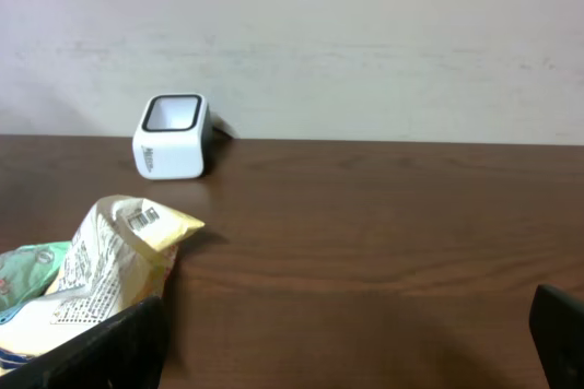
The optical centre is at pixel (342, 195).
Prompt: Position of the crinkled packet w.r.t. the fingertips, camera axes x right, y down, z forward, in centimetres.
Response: (-15.7, 0.9, 15.6)

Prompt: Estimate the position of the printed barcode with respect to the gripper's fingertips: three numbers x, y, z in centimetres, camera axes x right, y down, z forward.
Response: (-18.0, -1.3, 22.1)

